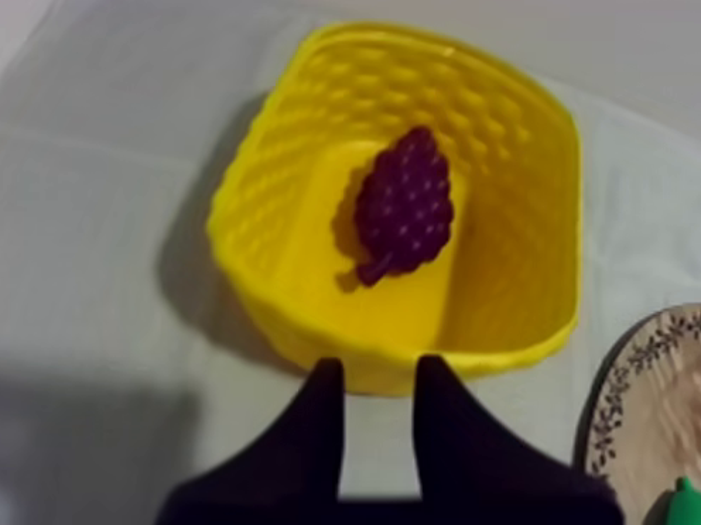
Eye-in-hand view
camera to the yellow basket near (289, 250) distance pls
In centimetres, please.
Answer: 37.4 cm, roughly.
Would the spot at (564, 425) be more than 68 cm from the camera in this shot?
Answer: no
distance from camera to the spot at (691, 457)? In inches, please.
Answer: Maybe 13.9 in.
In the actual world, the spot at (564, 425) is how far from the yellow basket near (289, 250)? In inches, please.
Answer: Estimated: 9.1 in.
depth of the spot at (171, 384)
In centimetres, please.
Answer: Maybe 32.1 cm.
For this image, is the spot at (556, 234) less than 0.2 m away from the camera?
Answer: no
